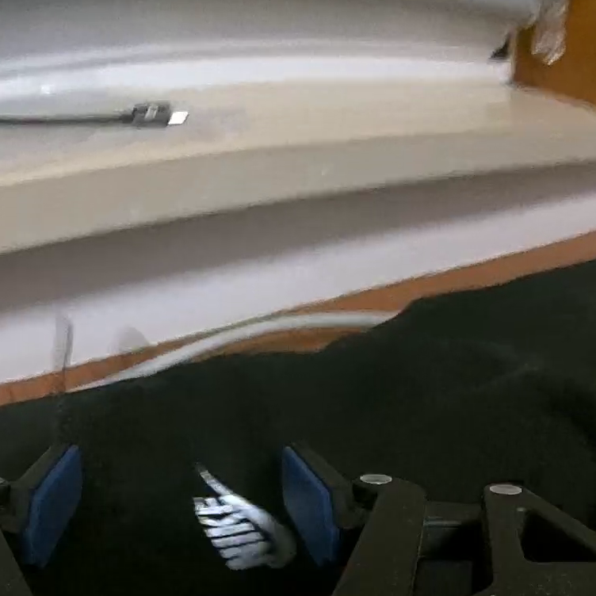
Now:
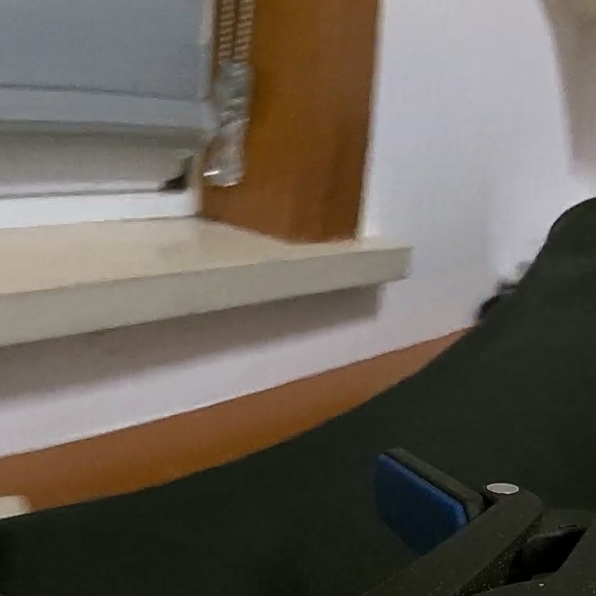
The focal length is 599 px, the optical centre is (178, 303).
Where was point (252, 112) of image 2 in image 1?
[570, 2]
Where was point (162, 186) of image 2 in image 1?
[493, 54]
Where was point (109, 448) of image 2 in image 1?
[493, 273]
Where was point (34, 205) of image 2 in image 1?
[408, 62]
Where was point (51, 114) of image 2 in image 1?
out of view
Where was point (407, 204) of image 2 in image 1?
out of view
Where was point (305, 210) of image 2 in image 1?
out of view
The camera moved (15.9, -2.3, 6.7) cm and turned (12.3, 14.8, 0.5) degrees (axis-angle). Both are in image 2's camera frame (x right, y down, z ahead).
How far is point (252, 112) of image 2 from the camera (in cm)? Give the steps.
In image 1: (570, 2)
Lens distortion: too large to triangulate
Depth ≈ 41.5 cm
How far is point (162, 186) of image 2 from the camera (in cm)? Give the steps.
In image 1: (493, 54)
Lens distortion: too large to triangulate
Depth ≈ 46.0 cm
